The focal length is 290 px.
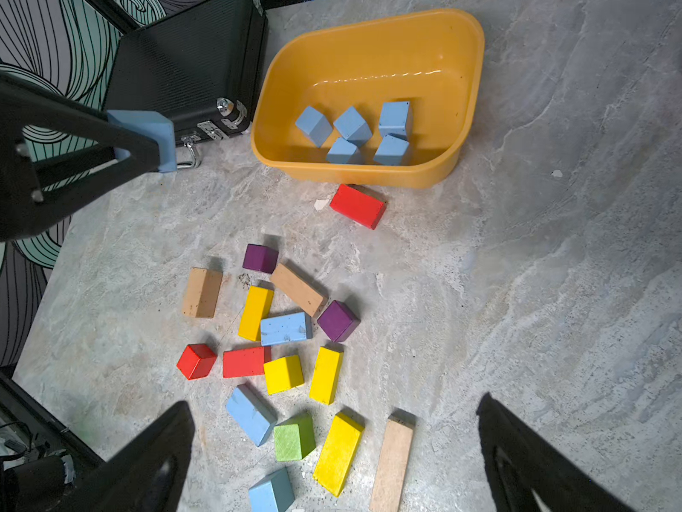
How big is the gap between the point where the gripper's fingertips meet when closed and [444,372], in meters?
0.218

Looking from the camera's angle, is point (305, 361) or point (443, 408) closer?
point (443, 408)

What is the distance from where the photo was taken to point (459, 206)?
309 mm

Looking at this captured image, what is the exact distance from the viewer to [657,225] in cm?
25.4

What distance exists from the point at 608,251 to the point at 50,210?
397 millimetres

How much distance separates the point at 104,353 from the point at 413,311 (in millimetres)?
475

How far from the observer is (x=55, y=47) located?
0.543 meters

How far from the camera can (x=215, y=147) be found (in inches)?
17.83

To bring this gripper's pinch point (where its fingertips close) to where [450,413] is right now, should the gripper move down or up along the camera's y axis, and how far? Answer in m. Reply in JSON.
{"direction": "down", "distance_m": 0.085}

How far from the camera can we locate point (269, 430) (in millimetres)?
317

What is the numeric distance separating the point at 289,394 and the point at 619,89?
440 mm

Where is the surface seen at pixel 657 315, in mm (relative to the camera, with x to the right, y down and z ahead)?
(252, 44, 242)

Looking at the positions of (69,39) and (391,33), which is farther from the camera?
(69,39)

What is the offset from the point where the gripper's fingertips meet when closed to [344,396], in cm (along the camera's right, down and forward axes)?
(0.7, 8.8, 21.0)

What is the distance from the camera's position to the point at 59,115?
0.421 feet

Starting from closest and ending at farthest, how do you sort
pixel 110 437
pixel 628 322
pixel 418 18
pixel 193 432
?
1. pixel 193 432
2. pixel 628 322
3. pixel 418 18
4. pixel 110 437

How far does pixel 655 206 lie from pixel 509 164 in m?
0.117

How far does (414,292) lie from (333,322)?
3.50 inches

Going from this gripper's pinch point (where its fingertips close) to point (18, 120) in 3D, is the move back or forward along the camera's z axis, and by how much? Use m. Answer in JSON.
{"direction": "forward", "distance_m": 0.023}

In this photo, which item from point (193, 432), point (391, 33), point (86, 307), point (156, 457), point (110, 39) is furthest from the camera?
point (110, 39)

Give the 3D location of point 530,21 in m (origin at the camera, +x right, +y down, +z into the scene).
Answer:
(0.212, -0.245, 0.329)

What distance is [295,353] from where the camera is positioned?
334 millimetres

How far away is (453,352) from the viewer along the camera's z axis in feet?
0.923

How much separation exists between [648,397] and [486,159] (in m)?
0.227

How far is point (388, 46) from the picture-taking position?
33.7 cm

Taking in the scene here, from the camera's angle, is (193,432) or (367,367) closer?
(193,432)

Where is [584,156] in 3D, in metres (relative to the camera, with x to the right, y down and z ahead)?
(0.230, -0.088, 0.283)
